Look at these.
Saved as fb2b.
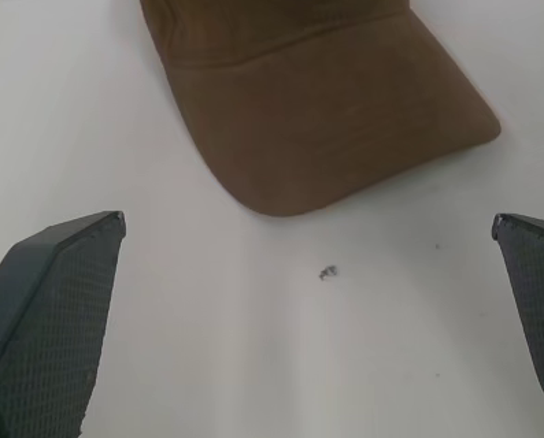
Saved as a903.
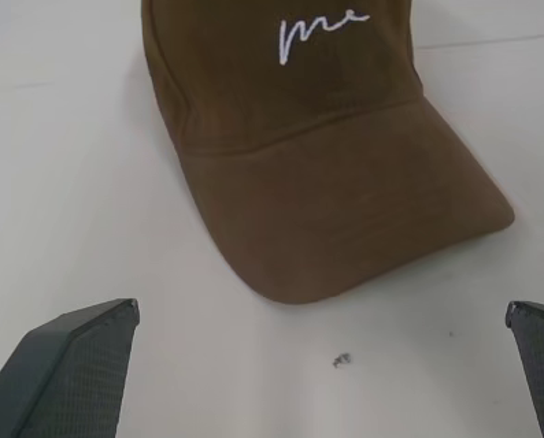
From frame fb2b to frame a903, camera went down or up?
up
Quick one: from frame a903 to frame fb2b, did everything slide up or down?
up
